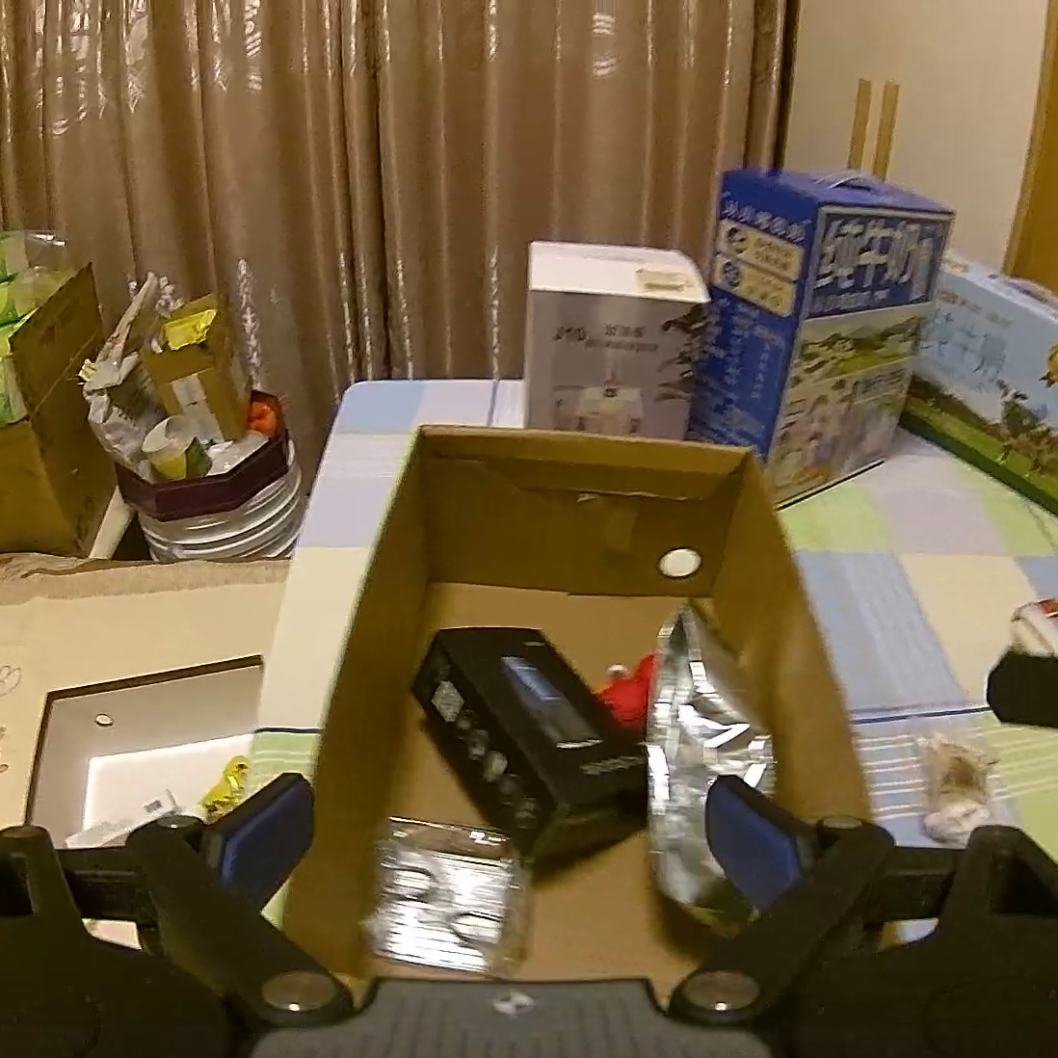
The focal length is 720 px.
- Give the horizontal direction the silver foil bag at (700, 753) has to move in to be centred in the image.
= left
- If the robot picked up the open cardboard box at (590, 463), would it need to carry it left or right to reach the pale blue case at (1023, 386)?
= right
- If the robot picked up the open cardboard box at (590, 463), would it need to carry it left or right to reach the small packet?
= right
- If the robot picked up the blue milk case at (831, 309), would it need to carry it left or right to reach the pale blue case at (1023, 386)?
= right
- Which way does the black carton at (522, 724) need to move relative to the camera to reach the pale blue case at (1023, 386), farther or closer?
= farther
